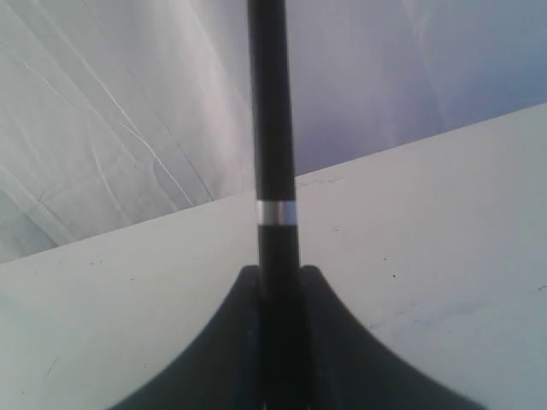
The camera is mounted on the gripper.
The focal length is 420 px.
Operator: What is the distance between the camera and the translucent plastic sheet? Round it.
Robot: 71 cm
